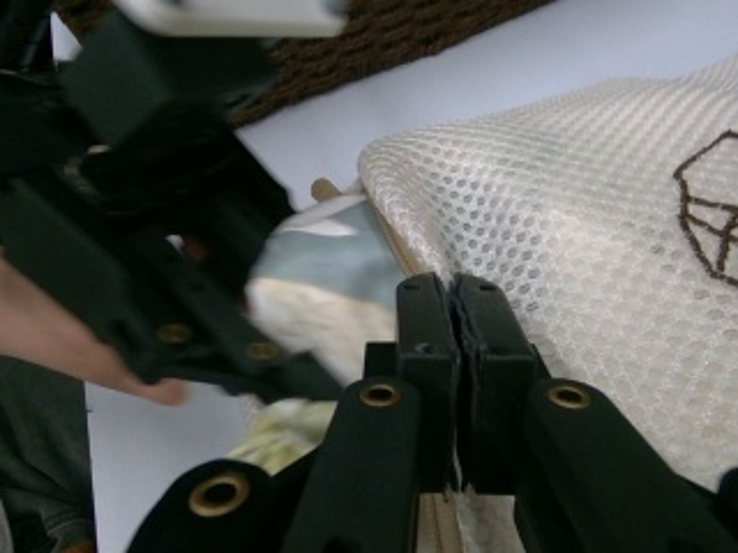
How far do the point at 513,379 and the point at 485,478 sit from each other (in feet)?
0.05

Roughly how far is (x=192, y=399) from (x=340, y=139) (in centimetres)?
17.6

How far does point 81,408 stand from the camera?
1.240 feet

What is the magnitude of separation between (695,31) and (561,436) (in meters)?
0.34

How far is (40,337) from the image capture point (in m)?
0.16

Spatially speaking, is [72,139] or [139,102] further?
[72,139]

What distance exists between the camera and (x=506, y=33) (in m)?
0.33

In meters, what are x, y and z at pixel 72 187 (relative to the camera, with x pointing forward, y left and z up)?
(0.128, 0.074, 0.022)

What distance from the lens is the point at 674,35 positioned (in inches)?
11.76

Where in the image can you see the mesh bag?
[621,231]

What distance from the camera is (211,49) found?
0.365ft

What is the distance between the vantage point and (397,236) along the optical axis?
0.454ft

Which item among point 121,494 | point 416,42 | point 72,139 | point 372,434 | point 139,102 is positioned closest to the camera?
point 372,434

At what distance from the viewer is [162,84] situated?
0.342ft

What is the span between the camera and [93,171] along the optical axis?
0.420ft

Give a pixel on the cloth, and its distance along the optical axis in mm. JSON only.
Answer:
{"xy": [326, 270], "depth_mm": 135}

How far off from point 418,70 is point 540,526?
0.32m

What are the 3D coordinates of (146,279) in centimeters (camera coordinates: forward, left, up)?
(13.2, 5.7, -0.1)

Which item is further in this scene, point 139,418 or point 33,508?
point 33,508
